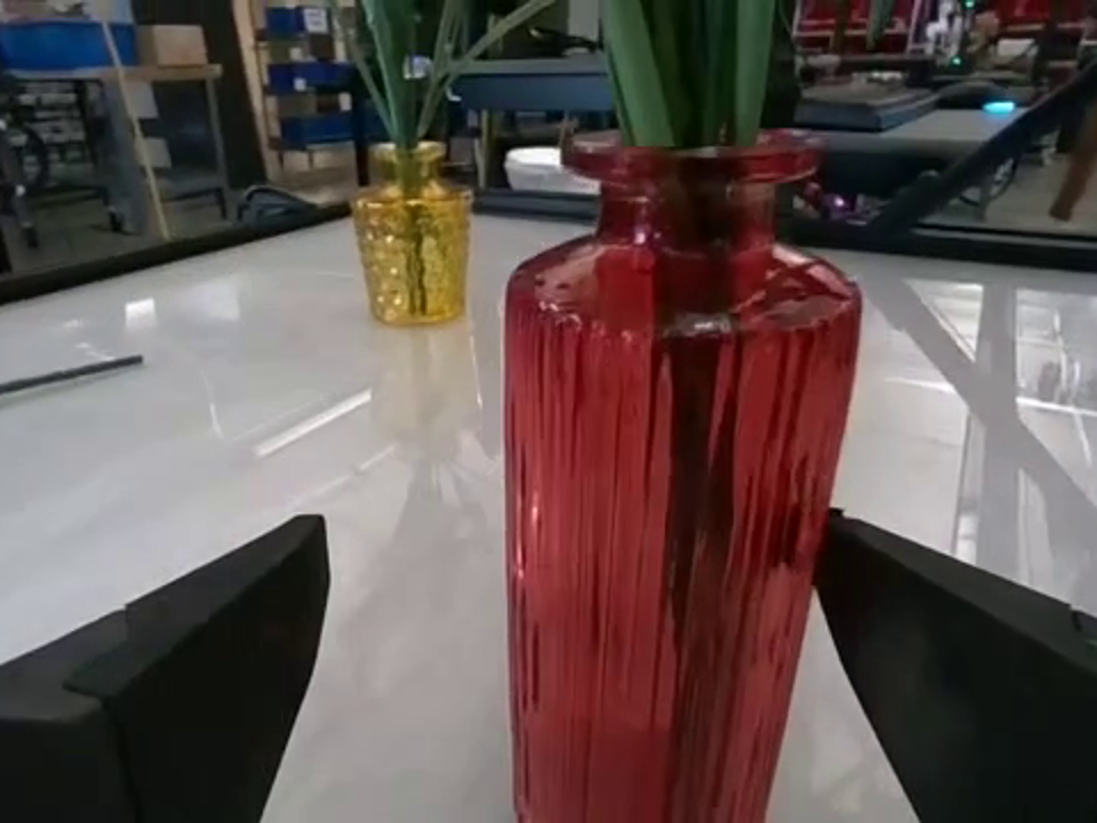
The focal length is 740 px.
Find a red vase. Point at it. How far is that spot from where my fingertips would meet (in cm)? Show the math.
Where the fingertips would meet: at (575, 548), depth ≈ 11.0 cm
Red vase: at (679, 323), depth ≈ 8.3 cm
Forward = object depth − fingertip depth = 8.3 − 11.0 = -2.7 cm
Right of the fingertips ≈ 0.9 cm
Down from the fingertips ≈ -3.0 cm
Straight-line distance = √(forward² + right² + down²) = √((-2.7)² + 0.9² + (-3.0)²) = 4.1 cm
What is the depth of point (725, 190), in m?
0.084
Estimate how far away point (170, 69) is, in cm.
378.0
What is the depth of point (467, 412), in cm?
33.8
